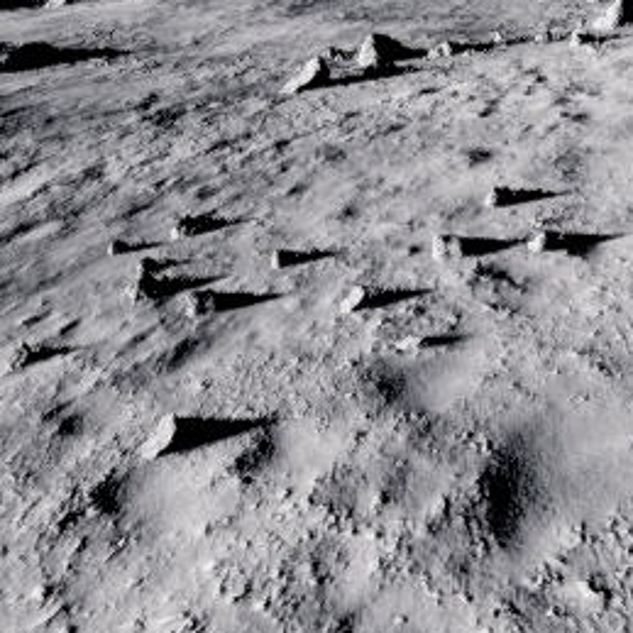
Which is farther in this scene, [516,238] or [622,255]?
[516,238]

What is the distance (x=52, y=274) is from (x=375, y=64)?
64.9ft

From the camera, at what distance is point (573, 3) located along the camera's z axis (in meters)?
43.3

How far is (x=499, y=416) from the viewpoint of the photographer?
5.76 metres

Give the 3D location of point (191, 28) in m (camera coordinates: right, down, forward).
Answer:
(-10.26, -24.16, 64.28)

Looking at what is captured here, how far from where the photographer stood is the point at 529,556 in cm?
453

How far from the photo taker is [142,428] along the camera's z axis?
701 centimetres

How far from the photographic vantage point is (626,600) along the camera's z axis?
13.4ft

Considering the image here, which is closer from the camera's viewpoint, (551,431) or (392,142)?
(551,431)

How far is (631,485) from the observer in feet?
15.7

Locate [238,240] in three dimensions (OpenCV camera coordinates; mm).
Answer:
(-1045, -1148, 11421)

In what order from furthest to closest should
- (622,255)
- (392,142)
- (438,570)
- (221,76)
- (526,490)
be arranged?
(221,76), (392,142), (622,255), (526,490), (438,570)

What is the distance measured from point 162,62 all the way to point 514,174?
3733 cm

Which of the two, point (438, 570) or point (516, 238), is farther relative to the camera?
point (516, 238)

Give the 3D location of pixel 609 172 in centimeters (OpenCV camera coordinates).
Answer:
(410, -200, 1029)

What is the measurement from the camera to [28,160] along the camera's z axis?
2247cm

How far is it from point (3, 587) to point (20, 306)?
580 cm

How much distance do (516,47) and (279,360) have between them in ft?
83.3

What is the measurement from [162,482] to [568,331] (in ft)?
11.1

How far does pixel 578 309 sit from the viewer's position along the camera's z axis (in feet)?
22.7

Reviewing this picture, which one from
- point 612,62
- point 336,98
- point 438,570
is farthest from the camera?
point 336,98

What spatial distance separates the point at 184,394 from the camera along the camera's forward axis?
738 centimetres

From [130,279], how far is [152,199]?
481cm
